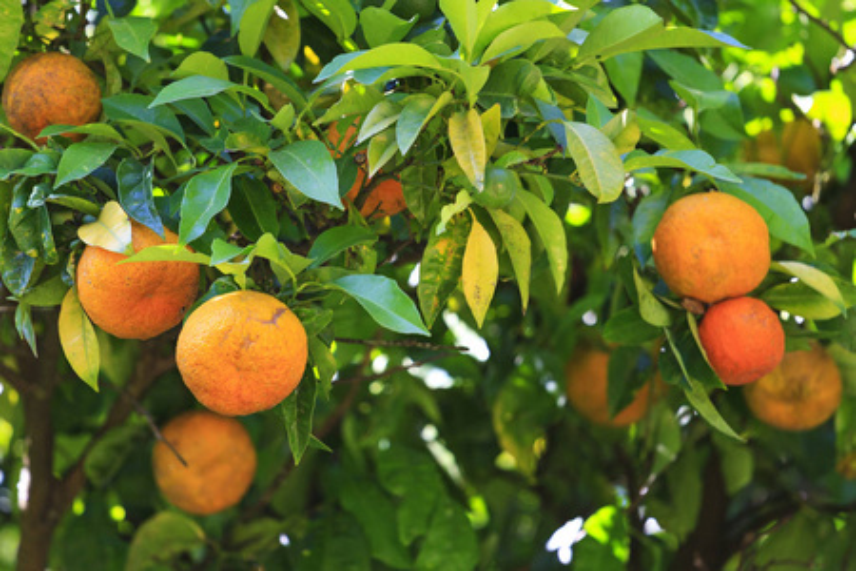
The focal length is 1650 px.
Query: Estimate the camera's range to the orange fruit at (242,353). I need it in centimeters.
Result: 90.9 cm
Query: How far is the green leaf at (381,59) from me, looking through this camera (centimeters)?
Result: 89.2 cm
Query: Depth estimate for the yellow leaf at (480,271), please. I need it in centimeters.
Result: 96.0 cm
Query: Estimate the camera's range to the surface at (29,185). I need it in centimeters.
Result: 97.2 cm
Query: Which object, the citrus fruit cluster at (721,280) or the surface at (94,467), has more distance to the camera?
Result: the surface at (94,467)
Query: Distance from camera to the surface at (569,387): does it exceed 110 cm?
Result: yes
Query: The pointed green leaf at (548,235) nearer to the lens than the surface at (584,398)?
Result: yes
